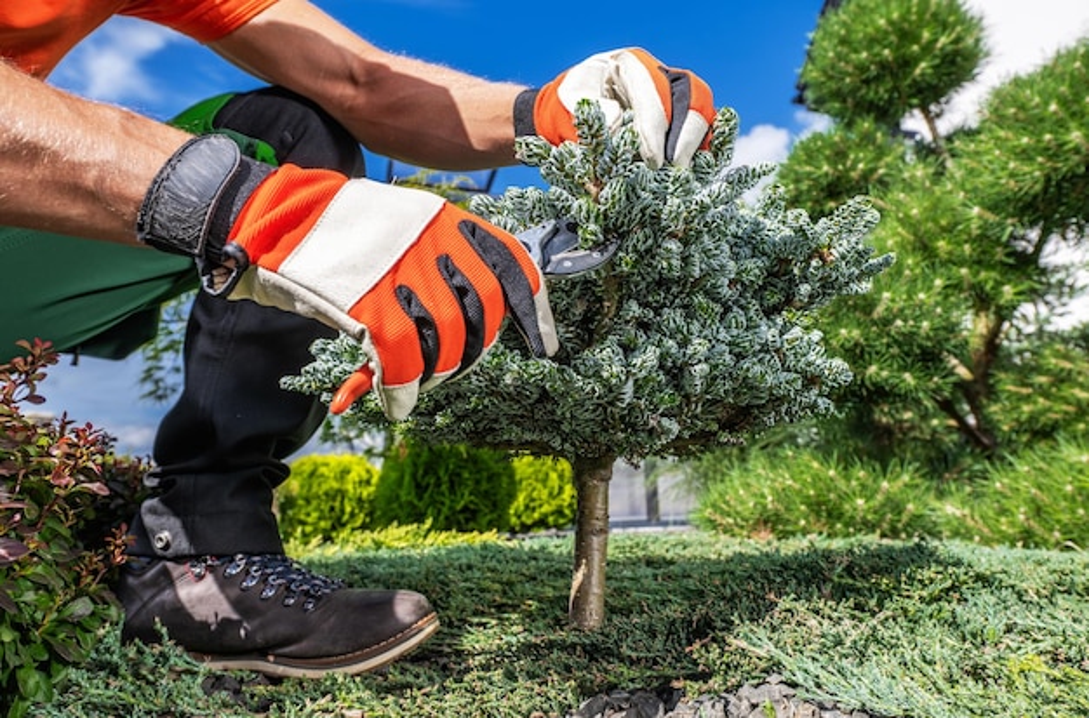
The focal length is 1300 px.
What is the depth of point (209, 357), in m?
1.102
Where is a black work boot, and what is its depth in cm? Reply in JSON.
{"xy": [270, 614], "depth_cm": 104.4}
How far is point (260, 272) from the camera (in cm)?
79.8
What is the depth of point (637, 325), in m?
0.943
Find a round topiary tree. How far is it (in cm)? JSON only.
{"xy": [646, 320], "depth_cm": 94.2}
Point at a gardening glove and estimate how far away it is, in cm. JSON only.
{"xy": [350, 265], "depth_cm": 79.4}
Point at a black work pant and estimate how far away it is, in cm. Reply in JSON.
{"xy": [239, 378], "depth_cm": 110.0}
